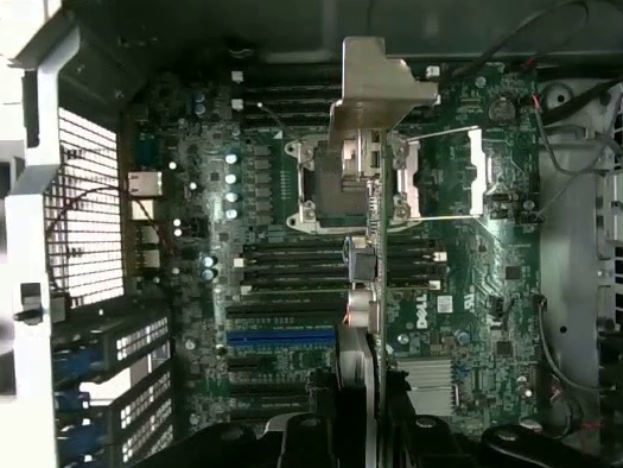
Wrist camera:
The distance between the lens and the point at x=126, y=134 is 0.34 metres.
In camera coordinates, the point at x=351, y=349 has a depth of 0.14 metres.
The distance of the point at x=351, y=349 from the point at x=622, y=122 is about 0.32 metres.
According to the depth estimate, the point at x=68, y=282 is 0.26 metres from the camera.
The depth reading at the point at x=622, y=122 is 0.34 metres.
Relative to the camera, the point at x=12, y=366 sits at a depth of 0.37 metres.
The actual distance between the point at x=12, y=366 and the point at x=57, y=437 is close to 0.19 metres.
